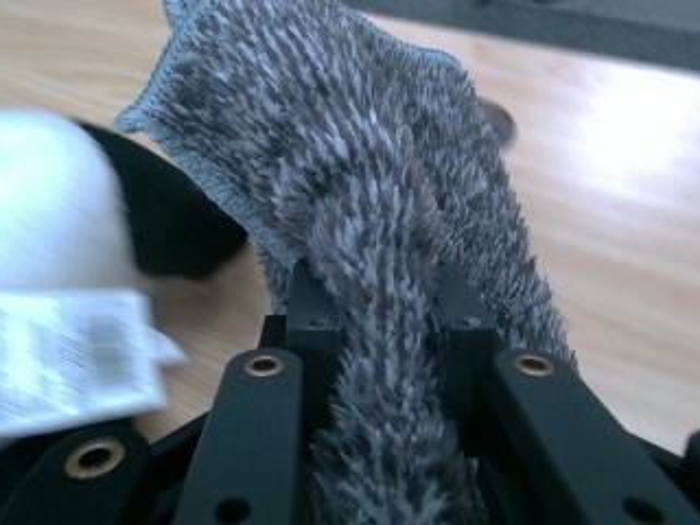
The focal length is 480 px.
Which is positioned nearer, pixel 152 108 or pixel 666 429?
pixel 152 108

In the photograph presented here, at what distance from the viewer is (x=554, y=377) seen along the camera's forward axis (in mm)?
70

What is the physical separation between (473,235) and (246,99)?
0.229 ft

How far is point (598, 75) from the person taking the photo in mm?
294

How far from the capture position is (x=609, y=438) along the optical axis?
58 millimetres

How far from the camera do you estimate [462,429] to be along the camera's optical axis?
0.079m

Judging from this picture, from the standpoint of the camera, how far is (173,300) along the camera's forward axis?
245 mm

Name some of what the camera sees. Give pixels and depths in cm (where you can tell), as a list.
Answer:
- cloth (362,184): 9.0 cm
- label (22,353)

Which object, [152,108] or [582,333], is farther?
[582,333]

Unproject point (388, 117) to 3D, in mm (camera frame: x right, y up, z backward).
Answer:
(8, 29, -96)

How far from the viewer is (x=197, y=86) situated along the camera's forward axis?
0.103 m

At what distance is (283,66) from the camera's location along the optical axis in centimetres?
9.7

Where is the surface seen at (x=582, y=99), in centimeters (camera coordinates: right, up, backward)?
(13.8, 9.7, -28.6)

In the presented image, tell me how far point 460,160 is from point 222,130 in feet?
0.232

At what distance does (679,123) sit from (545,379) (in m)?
0.267

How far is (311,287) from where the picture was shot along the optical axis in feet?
0.293

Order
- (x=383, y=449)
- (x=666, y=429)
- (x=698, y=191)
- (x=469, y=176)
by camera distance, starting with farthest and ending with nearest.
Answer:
(x=698, y=191) → (x=666, y=429) → (x=469, y=176) → (x=383, y=449)

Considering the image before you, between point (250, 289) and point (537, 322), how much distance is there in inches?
5.96
